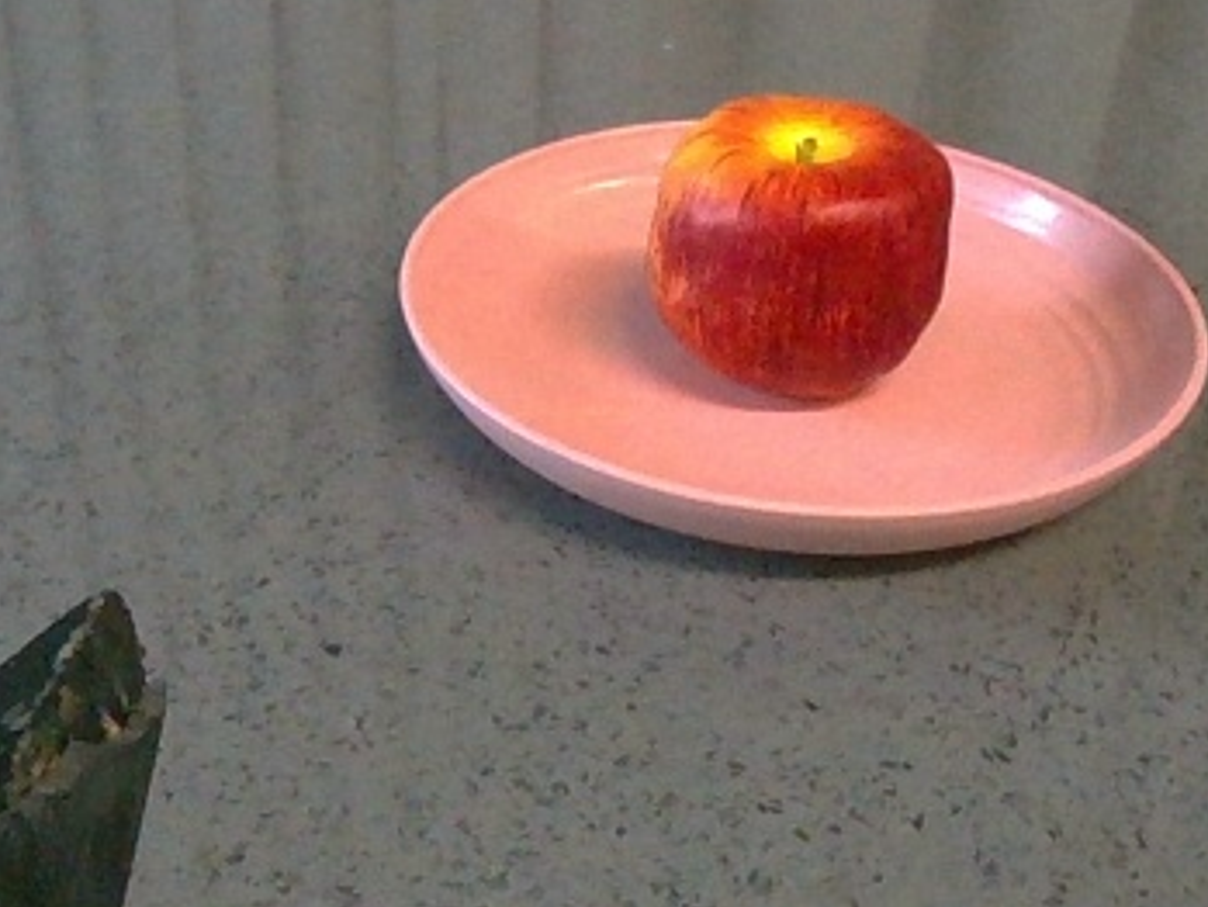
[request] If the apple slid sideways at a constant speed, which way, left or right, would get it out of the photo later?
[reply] Left.
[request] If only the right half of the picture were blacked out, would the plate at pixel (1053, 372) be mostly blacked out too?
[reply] Yes.
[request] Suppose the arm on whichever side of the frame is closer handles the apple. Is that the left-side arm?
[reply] No.
